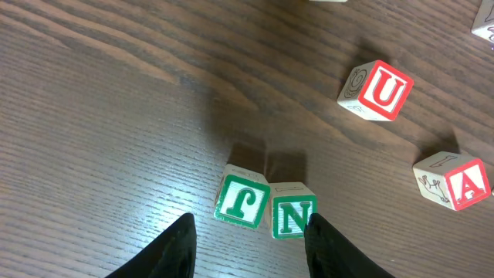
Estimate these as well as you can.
In the wrist camera image, the vertical offset of the block @ <373, 96> from the gripper's pointing line is 2.6 cm up.
Measured at the fingertips, my distance to the cube @ <242, 196> is 6.2 cm.
To grasp the block @ <373, 96>, the jaws have to slide right.
The camera is separated from the block @ <373, 96> by 16.0 cm.
